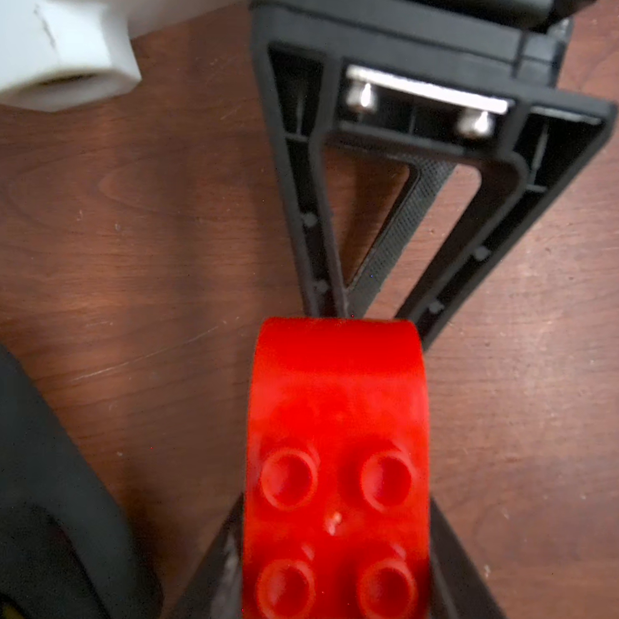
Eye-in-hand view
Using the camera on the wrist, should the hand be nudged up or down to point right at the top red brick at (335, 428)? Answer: up
